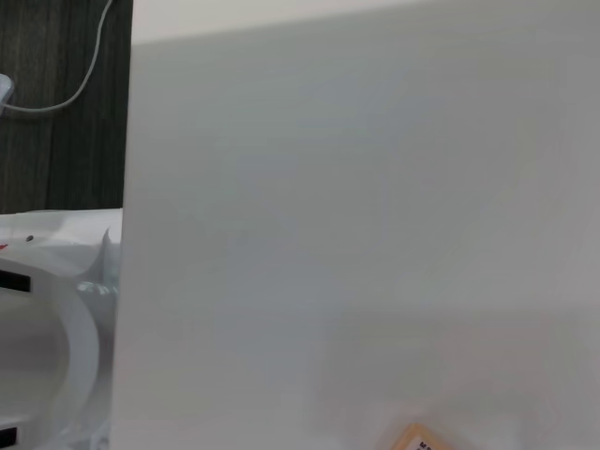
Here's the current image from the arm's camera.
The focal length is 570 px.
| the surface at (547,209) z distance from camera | 0.214 m. |
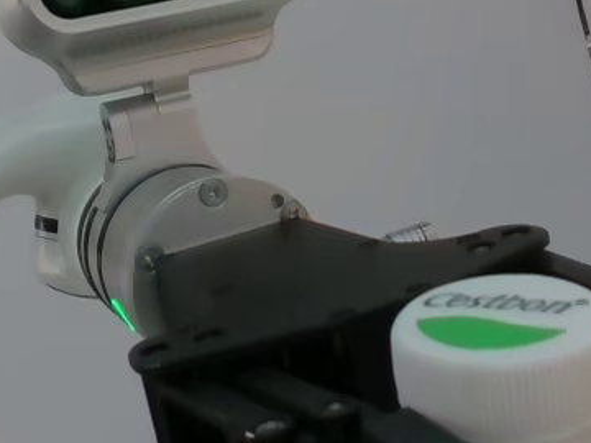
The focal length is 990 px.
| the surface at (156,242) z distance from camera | 0.284 m. |
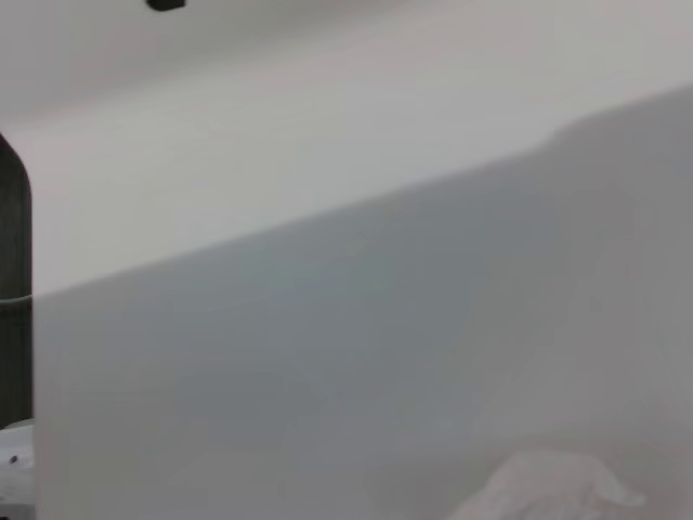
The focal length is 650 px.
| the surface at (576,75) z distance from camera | 0.249 m. |
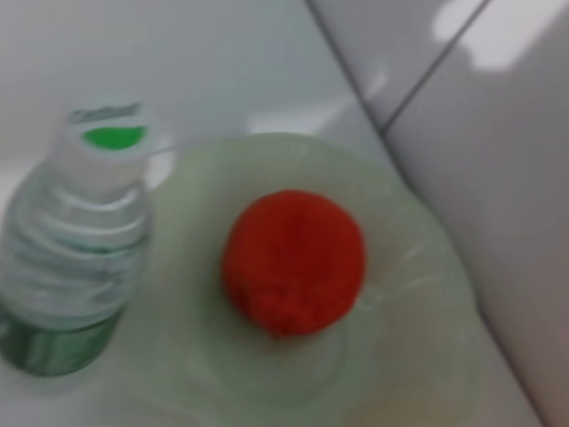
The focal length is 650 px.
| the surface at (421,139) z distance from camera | 0.500 m. |
